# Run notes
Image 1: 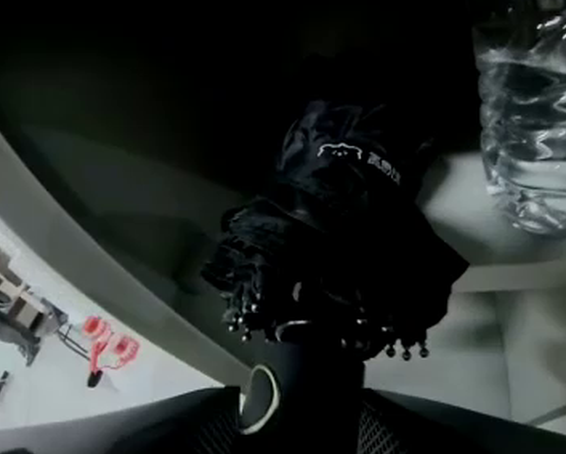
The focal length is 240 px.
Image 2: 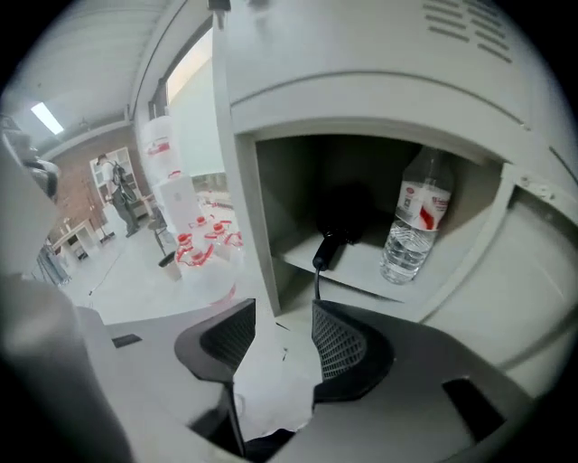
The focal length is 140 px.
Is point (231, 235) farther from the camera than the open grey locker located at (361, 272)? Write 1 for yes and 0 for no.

1

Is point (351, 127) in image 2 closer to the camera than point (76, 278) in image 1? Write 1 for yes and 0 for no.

1

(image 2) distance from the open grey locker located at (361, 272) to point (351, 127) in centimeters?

23 cm

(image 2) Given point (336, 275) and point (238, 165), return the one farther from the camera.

Point (336, 275)

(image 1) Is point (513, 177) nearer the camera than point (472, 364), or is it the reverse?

Point (513, 177)

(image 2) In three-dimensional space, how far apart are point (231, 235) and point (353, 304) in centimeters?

76 cm

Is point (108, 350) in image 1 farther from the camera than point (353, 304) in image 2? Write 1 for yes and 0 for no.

1

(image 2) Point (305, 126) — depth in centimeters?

10 cm

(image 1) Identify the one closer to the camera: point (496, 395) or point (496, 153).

Point (496, 153)

